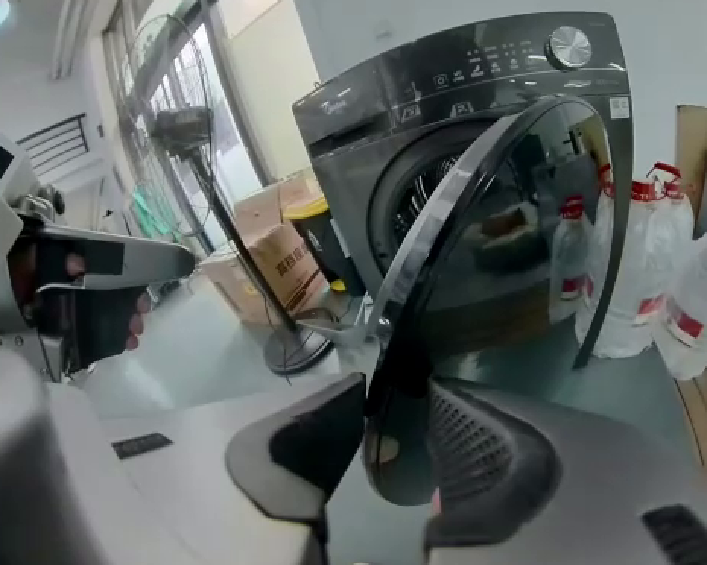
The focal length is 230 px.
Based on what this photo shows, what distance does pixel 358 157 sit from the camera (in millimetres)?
400

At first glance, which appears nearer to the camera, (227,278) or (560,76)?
(560,76)

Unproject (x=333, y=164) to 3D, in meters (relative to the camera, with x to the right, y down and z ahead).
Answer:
(-0.046, -0.237, 0.436)

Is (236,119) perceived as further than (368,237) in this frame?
Yes

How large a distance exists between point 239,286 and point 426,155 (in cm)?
128.5

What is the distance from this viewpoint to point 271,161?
5.857 ft

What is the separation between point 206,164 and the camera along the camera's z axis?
31.62 inches

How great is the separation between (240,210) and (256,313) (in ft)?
2.401

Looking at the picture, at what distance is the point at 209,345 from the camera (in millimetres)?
1630

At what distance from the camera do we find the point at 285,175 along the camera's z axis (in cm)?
181.5

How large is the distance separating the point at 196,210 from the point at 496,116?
10.950 ft

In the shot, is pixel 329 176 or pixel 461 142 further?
pixel 329 176

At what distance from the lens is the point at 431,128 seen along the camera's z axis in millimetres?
309

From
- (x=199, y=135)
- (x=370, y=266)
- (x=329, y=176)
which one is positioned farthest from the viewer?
(x=199, y=135)

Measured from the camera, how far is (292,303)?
149.5 cm

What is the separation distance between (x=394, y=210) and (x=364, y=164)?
11.0 cm

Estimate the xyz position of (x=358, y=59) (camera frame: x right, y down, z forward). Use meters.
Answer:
(-0.026, -1.074, 0.840)

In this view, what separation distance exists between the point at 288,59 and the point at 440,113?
1.679 m

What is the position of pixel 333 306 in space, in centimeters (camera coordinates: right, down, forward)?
(-12.0, 14.2, 140.0)

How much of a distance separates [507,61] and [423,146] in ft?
0.621

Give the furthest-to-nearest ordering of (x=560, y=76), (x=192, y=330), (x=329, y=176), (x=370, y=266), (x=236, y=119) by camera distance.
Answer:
(x=192, y=330) > (x=236, y=119) > (x=370, y=266) > (x=329, y=176) > (x=560, y=76)

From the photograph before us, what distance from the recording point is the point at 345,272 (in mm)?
1286

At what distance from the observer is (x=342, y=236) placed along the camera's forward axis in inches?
21.65
